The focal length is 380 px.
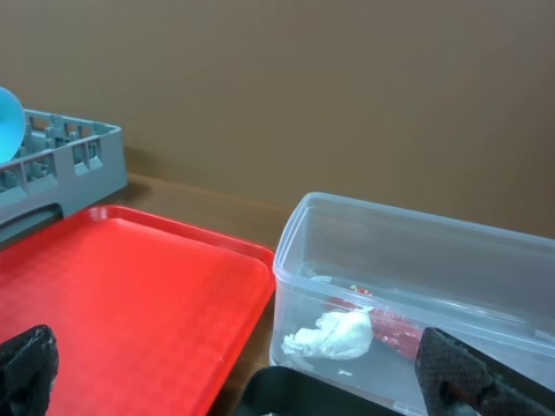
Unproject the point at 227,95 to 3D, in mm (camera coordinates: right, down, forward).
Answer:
(-81, -179, 588)

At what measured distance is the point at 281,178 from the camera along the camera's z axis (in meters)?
0.62

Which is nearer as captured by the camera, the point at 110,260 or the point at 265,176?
the point at 110,260

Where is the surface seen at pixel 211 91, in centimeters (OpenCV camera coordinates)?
(-10.8, -18.6, 59.2)

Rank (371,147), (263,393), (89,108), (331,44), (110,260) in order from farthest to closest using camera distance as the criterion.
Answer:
(89,108)
(371,147)
(331,44)
(110,260)
(263,393)

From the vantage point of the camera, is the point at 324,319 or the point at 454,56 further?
the point at 454,56

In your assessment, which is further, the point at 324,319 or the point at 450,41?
the point at 450,41

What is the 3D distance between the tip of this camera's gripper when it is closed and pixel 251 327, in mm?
267

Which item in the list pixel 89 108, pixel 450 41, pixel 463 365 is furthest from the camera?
pixel 89 108

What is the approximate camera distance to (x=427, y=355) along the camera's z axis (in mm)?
95

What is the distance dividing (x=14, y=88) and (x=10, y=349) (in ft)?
2.71

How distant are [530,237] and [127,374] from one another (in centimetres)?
40.1

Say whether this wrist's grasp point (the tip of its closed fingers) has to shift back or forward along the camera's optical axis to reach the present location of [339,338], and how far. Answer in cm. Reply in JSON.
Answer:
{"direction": "forward", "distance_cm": 20.0}

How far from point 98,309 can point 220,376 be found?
141mm

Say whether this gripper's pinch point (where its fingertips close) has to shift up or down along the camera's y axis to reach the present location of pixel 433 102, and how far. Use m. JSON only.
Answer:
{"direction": "up", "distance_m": 0.175}

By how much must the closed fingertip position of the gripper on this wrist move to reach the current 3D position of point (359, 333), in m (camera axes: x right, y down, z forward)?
(0.070, 0.058, 0.189)

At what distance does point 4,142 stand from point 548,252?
0.65m

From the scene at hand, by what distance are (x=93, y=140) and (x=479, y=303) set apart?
21.66 inches

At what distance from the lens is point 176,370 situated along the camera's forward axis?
0.992ft

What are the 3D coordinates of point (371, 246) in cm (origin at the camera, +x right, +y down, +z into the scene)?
(10.4, 4.3, 43.4)

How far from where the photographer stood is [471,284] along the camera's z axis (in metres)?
0.43

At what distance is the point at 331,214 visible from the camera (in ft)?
1.39

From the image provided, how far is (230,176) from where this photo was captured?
64.2 centimetres

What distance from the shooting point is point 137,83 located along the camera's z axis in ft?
2.03

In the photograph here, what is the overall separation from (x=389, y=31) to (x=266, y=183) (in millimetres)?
280

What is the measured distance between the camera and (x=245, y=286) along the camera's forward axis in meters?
0.42

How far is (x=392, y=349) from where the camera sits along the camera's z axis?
11.06 inches
